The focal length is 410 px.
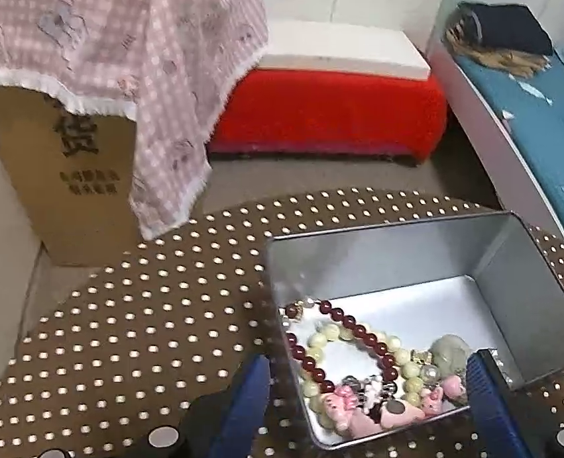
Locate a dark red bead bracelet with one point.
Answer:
(301, 349)

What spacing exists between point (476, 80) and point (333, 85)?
44.2 centimetres

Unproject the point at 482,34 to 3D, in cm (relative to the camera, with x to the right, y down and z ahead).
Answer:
(59.4, -62.9, 107.6)

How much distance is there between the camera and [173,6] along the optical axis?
0.567 metres

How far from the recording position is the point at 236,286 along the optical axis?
0.809ft

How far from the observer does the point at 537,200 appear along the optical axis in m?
0.824

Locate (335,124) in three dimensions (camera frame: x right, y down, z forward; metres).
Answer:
(0.158, -0.327, 1.244)

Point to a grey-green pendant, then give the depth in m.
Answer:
[449, 351], 0.211 m

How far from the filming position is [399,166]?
4.676 ft

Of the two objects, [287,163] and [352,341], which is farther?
[287,163]

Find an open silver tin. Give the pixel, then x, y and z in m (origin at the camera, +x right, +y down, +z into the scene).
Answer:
(508,275), at (0.133, 0.027, 0.216)

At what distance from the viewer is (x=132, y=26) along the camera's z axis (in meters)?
0.560

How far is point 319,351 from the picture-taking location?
0.214 m

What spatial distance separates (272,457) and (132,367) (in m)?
0.090

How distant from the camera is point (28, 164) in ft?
2.640

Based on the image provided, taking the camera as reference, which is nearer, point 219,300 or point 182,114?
point 219,300

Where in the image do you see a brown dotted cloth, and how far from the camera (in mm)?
[137, 341], 219 mm

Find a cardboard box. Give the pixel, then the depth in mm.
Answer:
(64, 169), 826 mm

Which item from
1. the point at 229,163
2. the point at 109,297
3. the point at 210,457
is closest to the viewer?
the point at 210,457

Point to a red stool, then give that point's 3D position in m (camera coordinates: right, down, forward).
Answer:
(329, 110), at (0.134, -0.359, 1.203)

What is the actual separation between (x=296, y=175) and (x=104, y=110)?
80.3cm

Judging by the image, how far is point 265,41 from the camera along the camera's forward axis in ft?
3.648
